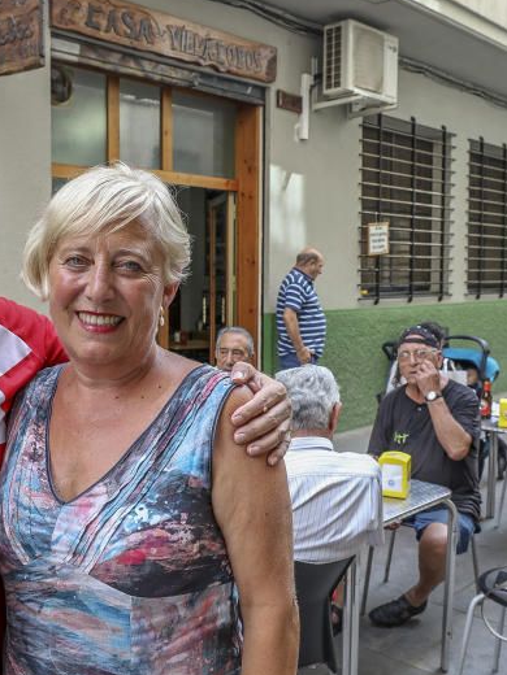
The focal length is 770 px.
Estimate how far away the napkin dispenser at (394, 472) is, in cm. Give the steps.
Edges: (394, 451), (394, 499)
Physical size: about 22.0 cm
Size in the image = 499 - 451 = 48 px
Distance = focal length * physical size / size in the image = 770 * 22.0 / 48 = 352.9 cm
